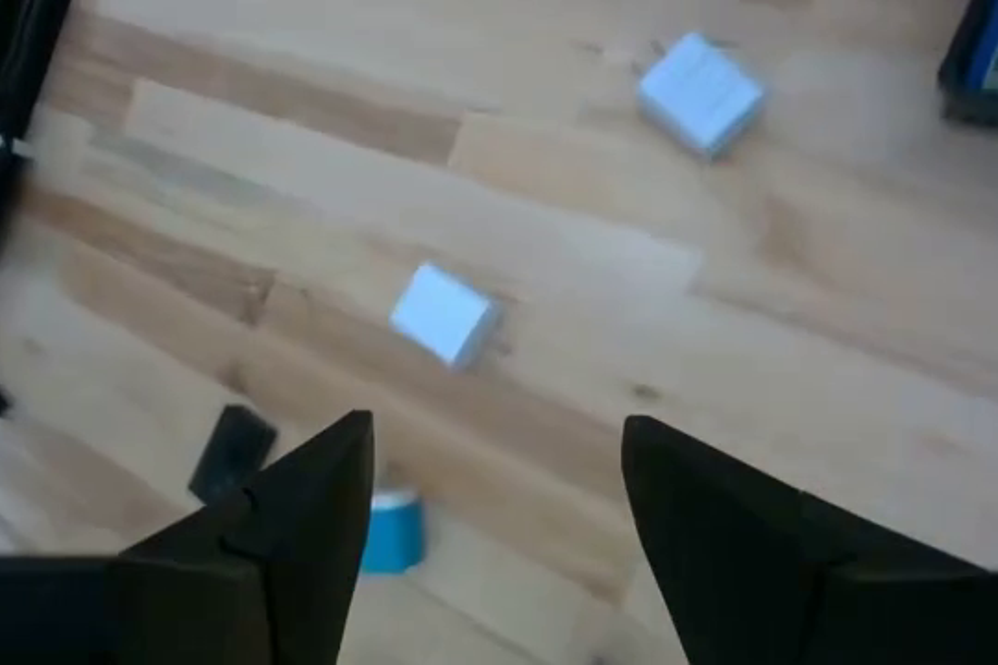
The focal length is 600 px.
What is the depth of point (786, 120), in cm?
28.1
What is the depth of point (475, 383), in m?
0.33
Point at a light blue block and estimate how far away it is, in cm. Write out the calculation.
Location: (701, 93)
Endpoints: (656, 60), (741, 131)
Apparent size = sqrt((741 - 656)^2 + (131 - 60)^2) = 111 px
True size ≈ 5.2 cm
Depth = focal length * true size / apparent size = 600 * 5.2 / 111 = 28.1 cm
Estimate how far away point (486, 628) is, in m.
0.32
